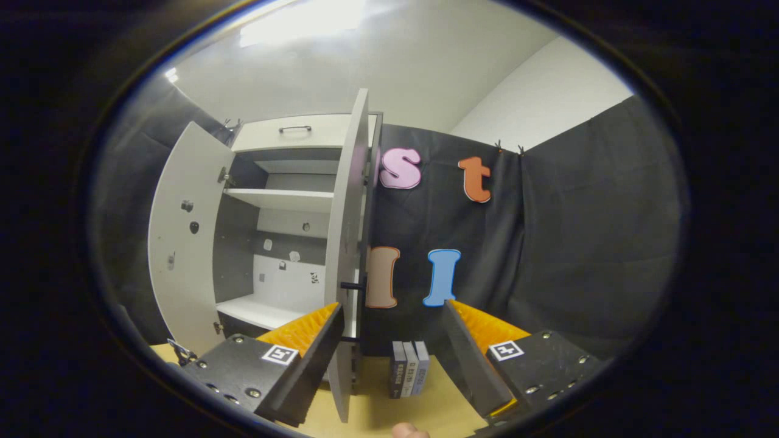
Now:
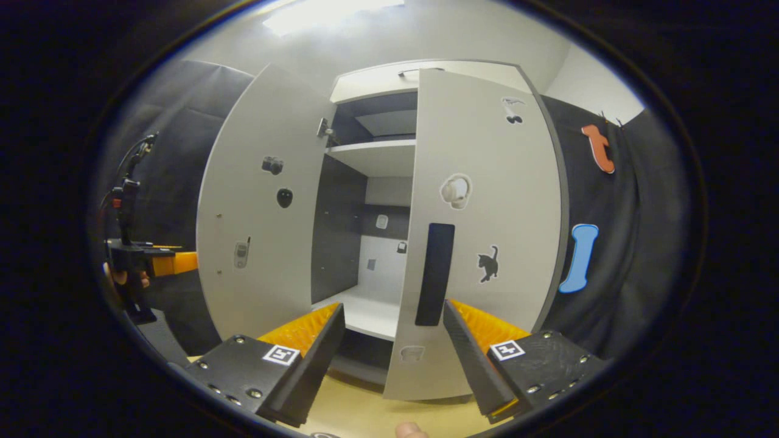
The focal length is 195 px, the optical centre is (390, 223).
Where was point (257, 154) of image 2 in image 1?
[179, 199]
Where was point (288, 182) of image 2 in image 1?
[196, 216]
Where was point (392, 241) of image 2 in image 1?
[276, 260]
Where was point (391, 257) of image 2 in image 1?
[275, 272]
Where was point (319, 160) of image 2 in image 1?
[218, 198]
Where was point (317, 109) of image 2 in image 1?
[220, 160]
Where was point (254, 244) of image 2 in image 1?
[177, 256]
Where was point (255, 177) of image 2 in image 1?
[177, 213]
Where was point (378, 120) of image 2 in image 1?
[267, 163]
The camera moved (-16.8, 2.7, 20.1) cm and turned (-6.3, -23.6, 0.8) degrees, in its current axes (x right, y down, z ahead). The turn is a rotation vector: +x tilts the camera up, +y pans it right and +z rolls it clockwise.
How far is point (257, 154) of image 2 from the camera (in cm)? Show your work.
In image 1: (179, 199)
Lens distortion: too large to triangulate
Depth ≈ 25.8 cm
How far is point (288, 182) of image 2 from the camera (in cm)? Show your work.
In image 1: (196, 216)
Lens distortion: too large to triangulate
Depth ≈ 34.2 cm
